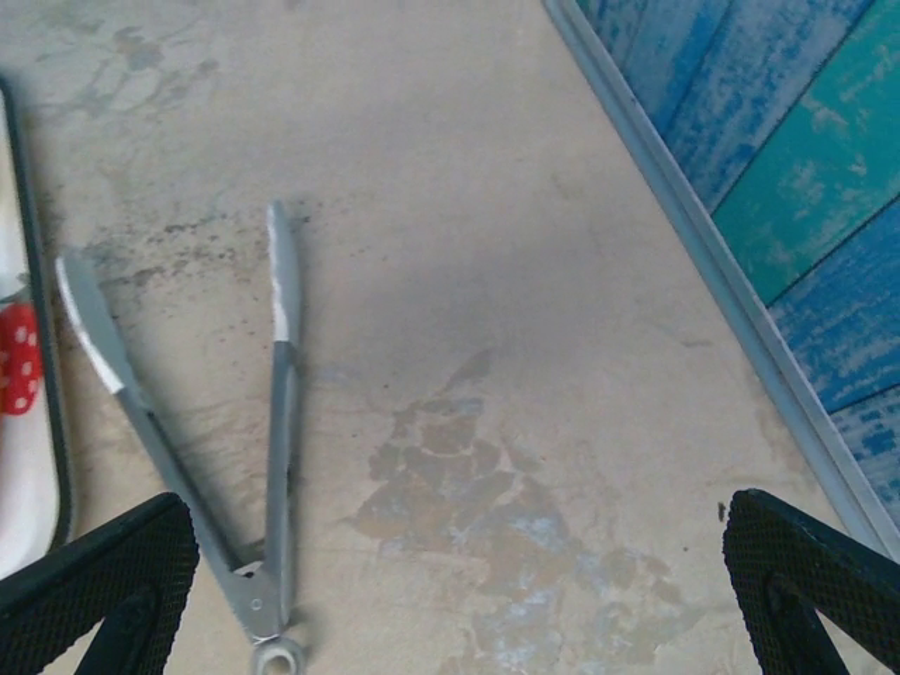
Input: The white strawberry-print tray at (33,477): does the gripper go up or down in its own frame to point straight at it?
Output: down
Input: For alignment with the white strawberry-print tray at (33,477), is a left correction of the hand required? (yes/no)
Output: yes
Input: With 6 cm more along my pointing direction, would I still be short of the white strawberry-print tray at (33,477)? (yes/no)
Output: yes
